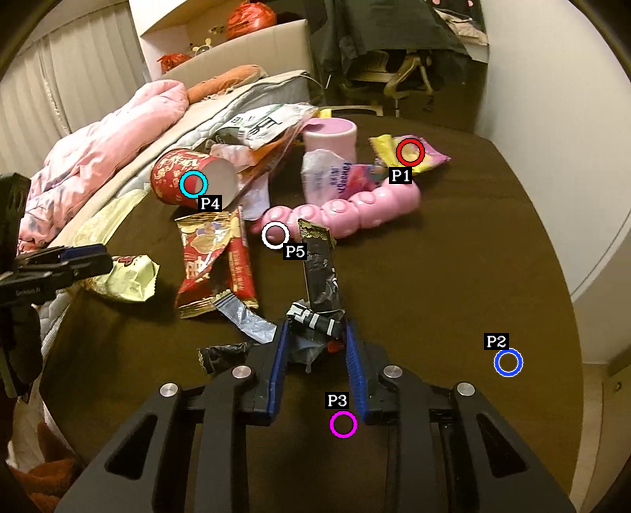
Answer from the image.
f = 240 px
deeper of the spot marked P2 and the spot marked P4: the spot marked P4
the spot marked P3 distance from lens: 11.3 cm
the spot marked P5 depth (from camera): 18.7 cm
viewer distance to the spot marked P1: 25.3 cm
